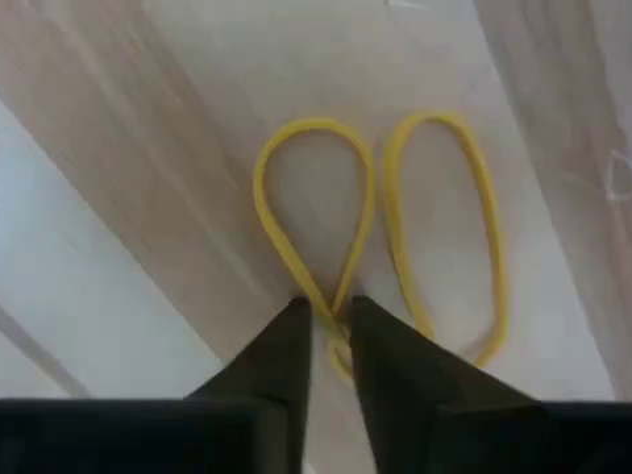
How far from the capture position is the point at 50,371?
0.327 feet

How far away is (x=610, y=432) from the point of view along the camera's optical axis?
1.48 inches

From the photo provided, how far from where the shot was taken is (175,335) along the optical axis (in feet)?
0.33

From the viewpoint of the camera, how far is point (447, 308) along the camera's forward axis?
4.10 inches

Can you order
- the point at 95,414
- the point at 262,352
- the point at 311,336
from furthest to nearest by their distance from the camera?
the point at 311,336 > the point at 262,352 > the point at 95,414

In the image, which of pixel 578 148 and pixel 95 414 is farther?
pixel 578 148

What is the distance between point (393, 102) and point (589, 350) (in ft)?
0.28

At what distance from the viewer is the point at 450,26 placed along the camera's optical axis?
3.08 inches

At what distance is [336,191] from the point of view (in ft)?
0.29

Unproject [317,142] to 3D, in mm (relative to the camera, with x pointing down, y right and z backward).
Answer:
(-18, 0, -84)

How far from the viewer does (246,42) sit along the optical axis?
0.07m

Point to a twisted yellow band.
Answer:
[368,204]

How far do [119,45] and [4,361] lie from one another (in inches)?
3.10

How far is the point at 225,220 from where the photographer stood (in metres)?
0.09

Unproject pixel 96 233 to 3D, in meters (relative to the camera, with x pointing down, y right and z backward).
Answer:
(-0.001, -0.046, -0.087)

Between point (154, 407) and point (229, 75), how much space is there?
6.1cm

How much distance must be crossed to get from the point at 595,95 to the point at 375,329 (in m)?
0.06
